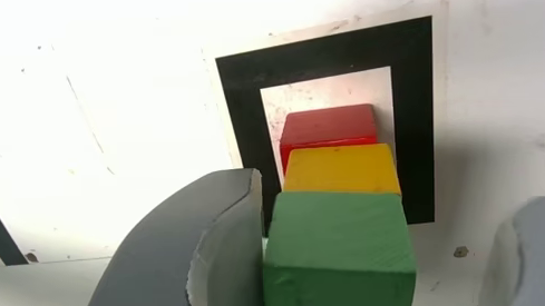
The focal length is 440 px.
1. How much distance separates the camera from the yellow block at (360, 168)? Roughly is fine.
Depth: 0.16m.
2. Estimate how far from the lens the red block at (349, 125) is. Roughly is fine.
That's 0.19m.
